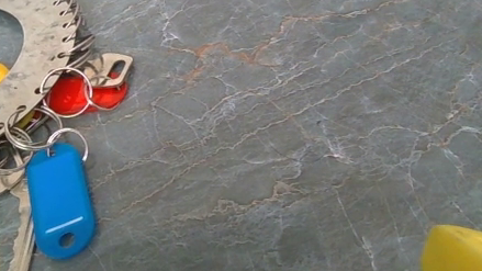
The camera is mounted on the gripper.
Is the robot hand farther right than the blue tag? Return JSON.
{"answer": true}
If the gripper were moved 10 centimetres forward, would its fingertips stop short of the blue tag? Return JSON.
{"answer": false}
